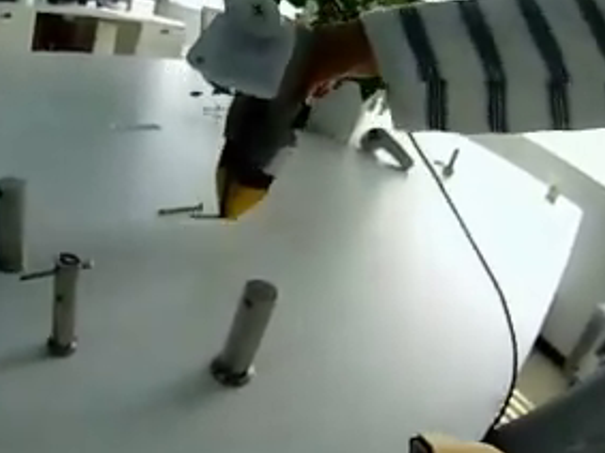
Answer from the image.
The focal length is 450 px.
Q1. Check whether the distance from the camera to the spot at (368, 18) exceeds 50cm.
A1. No

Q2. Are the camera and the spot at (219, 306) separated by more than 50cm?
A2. No

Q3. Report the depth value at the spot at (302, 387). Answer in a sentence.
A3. The scene depth at the spot at (302, 387) is 28.0cm.

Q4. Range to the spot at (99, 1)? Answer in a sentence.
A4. Measured from the camera, the spot at (99, 1) is 318.2cm away.

